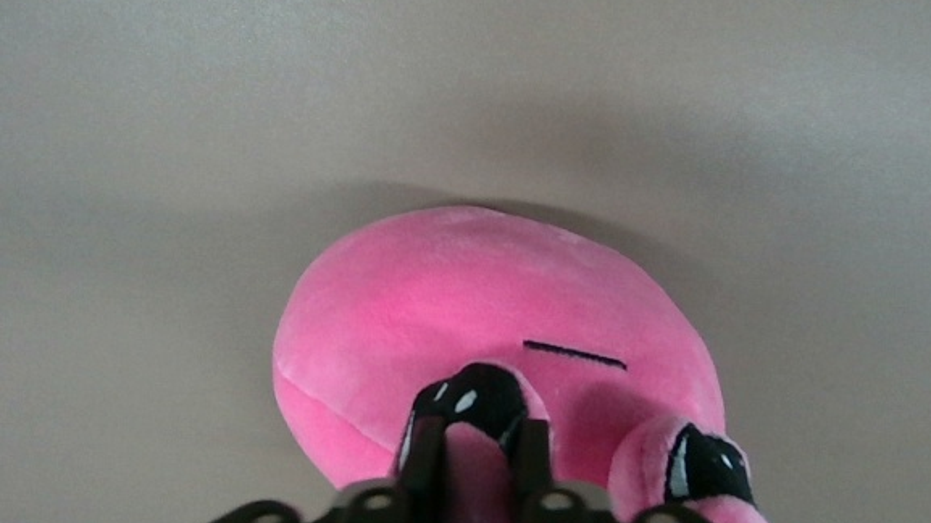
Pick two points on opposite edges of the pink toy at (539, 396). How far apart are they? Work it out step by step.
Actual span ~ 15.4 cm
Edges: (296, 436), (713, 369)
Apparent span = sqrt((713 - 296)**2 + (436 - 369)**2) = 422 px
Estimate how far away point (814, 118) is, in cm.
31.2
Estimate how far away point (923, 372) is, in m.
0.36
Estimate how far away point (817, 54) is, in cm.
30.3
